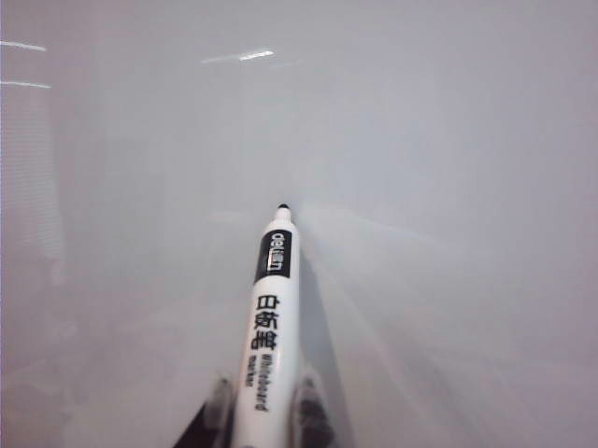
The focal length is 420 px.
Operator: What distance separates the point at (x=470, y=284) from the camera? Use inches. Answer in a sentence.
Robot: The point at (x=470, y=284) sits 6.4 in from the camera.
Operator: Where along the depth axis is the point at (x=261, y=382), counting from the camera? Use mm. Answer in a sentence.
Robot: The depth of the point at (x=261, y=382) is 91 mm.
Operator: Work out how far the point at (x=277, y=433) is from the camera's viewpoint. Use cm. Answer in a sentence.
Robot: The point at (x=277, y=433) sits 7.8 cm from the camera.
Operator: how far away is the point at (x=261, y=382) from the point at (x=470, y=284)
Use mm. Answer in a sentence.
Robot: distance from the point at (x=470, y=284) to the point at (x=261, y=382) is roughly 103 mm
